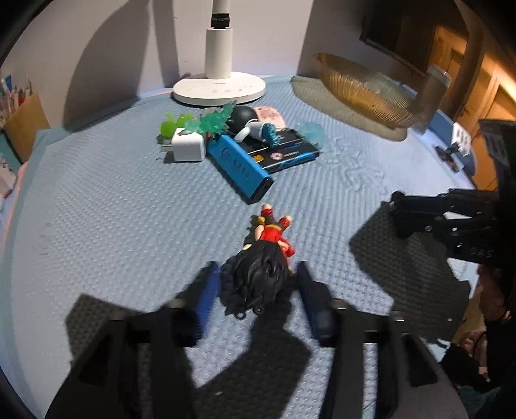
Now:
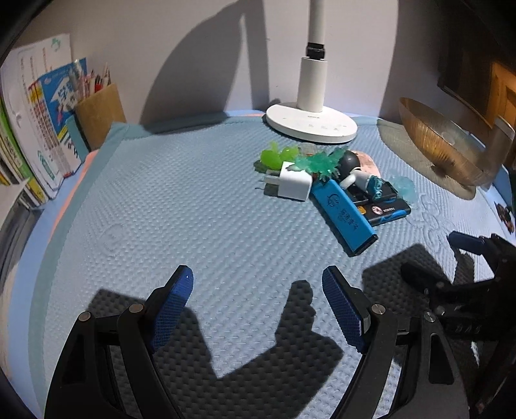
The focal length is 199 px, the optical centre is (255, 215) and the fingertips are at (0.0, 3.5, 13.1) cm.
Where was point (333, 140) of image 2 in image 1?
[238, 100]
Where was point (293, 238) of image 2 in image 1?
[189, 196]
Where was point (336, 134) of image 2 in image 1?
[240, 95]
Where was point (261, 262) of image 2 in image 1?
[161, 225]
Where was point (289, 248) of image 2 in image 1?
[185, 206]
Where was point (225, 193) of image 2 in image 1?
[129, 170]
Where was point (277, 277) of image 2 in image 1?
[176, 236]
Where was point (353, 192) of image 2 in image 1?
[250, 143]
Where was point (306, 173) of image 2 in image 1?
[197, 134]
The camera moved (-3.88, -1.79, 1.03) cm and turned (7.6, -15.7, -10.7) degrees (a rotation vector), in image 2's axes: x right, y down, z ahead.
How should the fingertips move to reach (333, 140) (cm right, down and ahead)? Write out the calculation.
Same point in image 1: (238, 100)
Lens distortion: too large to triangulate
Depth ≈ 25.2 cm
Right of the camera ≈ 11.0 cm
Down from the camera ≈ -10.7 cm
From the fingertips = (right, down, depth) - fingertips = (11.0, -10.7, 25.2) - (0.0, 3.5, 13.1) = (11.0, -14.2, 12.1) cm
Would closing now pinch that exact spot? no
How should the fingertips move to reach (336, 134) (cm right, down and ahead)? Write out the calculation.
Same point in image 1: (240, 95)
Lens distortion: too large to triangulate
Depth ≈ 25.3 cm
Right of the camera ≈ 11.7 cm
Down from the camera ≈ -11.6 cm
From the fingertips = (right, down, depth) - fingertips = (11.7, -11.6, 25.3) - (0.0, 3.5, 13.1) = (11.7, -15.1, 12.2) cm
Would closing now pinch that exact spot? no
